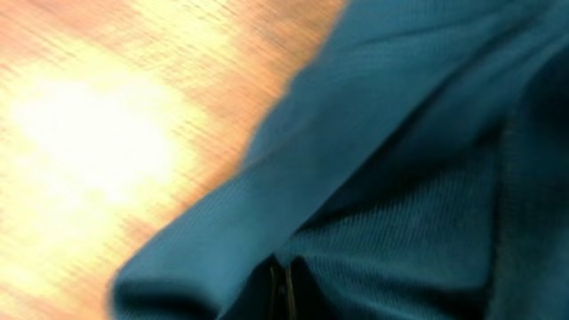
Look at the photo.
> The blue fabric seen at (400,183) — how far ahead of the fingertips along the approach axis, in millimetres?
15 mm
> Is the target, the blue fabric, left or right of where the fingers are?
right
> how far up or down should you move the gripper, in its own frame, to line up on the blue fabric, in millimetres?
up by 22 mm
